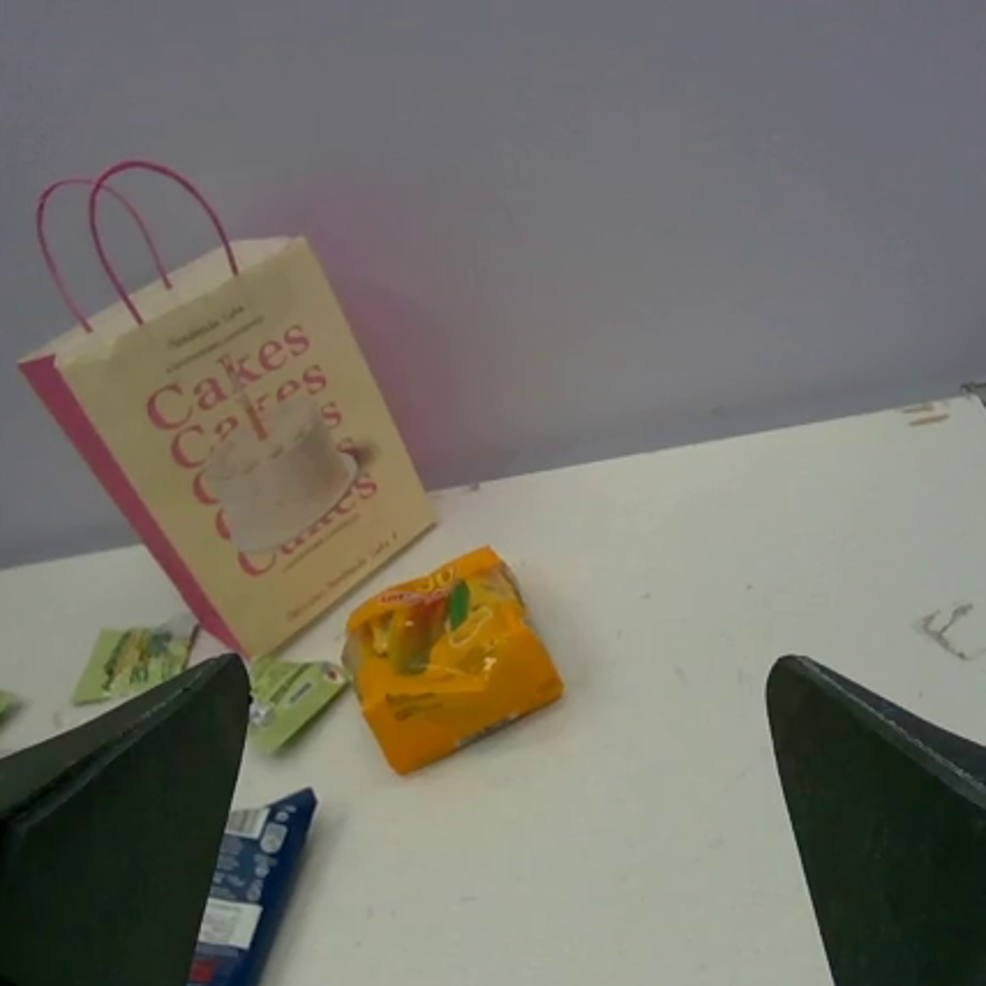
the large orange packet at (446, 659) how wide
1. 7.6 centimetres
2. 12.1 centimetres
2. 12.1 centimetres
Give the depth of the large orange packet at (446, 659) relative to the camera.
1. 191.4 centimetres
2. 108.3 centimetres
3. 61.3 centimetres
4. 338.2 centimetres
3. 61.3 centimetres
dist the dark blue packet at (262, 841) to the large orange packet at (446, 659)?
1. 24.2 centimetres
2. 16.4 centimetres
2. 16.4 centimetres
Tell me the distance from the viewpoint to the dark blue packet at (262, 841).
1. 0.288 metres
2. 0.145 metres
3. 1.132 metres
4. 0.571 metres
4. 0.571 metres
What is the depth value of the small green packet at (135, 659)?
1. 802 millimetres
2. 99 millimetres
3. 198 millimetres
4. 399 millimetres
1. 802 millimetres
